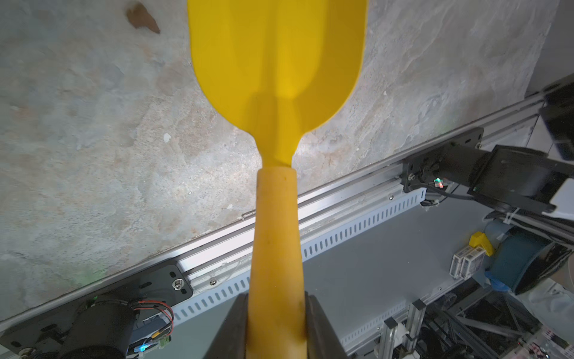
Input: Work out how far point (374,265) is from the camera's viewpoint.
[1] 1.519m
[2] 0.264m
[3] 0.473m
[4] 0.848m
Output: [3] 0.473m
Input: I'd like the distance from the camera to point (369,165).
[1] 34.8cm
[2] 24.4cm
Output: [1] 34.8cm
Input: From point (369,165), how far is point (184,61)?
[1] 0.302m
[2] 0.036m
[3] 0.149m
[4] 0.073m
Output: [1] 0.302m
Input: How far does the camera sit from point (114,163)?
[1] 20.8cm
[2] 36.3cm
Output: [1] 20.8cm
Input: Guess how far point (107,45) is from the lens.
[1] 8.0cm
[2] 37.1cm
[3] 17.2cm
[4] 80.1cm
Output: [3] 17.2cm
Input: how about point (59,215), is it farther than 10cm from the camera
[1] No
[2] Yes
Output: [2] Yes
